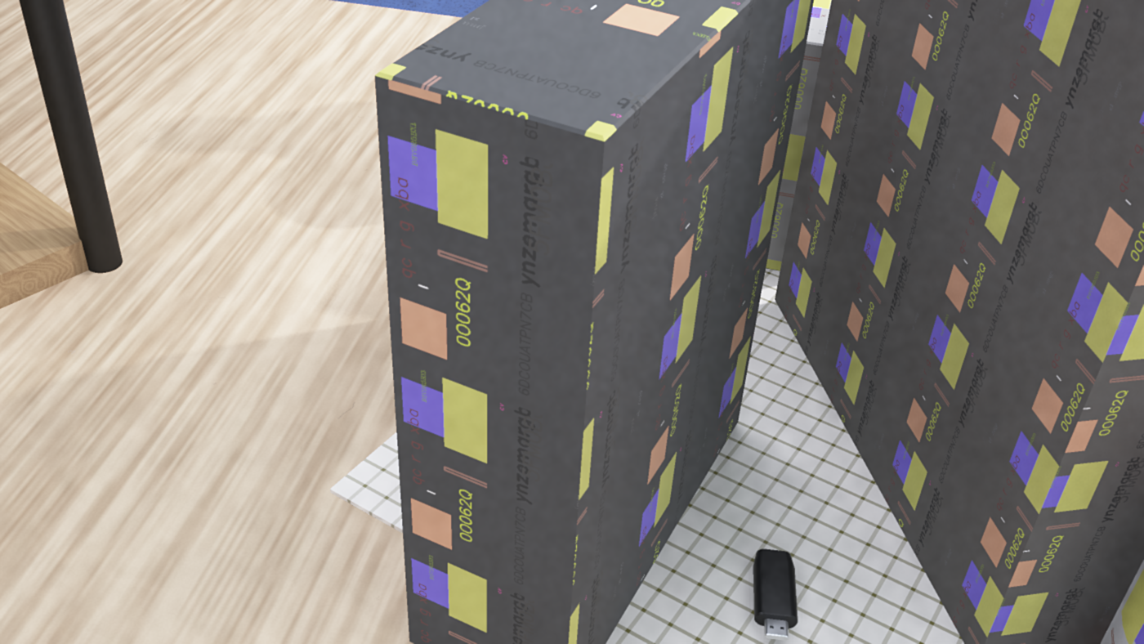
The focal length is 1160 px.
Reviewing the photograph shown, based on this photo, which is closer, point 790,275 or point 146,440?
point 146,440

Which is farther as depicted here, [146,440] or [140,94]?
[140,94]

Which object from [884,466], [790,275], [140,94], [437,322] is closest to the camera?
[437,322]

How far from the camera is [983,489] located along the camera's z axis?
387 millimetres

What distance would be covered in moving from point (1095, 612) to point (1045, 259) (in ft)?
0.443

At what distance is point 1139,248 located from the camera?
301mm

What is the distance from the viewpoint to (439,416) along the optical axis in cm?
32.6

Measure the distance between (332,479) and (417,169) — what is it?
215mm

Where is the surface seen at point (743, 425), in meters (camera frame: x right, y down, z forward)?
(0.073, 0.044, 0.495)

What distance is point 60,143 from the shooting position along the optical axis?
20.49 inches

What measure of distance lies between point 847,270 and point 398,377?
0.745ft

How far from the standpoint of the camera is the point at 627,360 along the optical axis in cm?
31.8

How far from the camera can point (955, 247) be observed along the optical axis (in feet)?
1.288

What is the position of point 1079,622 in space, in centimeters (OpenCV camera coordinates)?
(17.3, 10.3, 39.8)

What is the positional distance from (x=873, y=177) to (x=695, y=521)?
0.490 feet

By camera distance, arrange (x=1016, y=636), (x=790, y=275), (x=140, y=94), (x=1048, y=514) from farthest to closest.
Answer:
(x=140, y=94)
(x=790, y=275)
(x=1016, y=636)
(x=1048, y=514)

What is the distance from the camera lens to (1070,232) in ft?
1.079

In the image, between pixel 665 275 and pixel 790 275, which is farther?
pixel 790 275

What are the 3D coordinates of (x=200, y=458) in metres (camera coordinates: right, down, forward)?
(-0.149, 0.055, 0.467)

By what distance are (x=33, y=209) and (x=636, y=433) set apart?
1.221ft

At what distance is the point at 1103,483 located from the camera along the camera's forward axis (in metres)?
0.353

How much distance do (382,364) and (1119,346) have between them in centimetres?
30.9

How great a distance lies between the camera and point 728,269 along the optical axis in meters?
0.391
